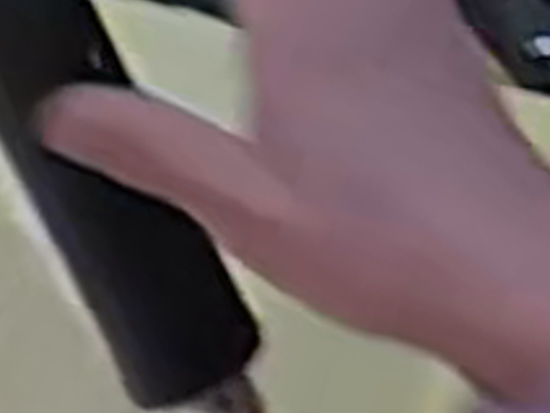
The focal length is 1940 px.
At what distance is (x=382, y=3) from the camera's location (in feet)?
1.577

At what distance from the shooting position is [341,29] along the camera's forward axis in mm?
470

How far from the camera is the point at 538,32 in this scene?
757mm

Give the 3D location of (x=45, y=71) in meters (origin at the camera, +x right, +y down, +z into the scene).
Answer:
(-0.062, -0.037, 0.521)

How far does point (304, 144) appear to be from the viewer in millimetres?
454

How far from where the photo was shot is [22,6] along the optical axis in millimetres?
515

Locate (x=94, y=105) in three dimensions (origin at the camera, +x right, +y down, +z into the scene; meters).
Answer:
(-0.042, -0.024, 0.448)

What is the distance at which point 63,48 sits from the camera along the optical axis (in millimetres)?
521

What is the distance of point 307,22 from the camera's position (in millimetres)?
466

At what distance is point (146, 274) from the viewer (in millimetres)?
529

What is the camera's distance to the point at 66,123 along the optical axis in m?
0.449
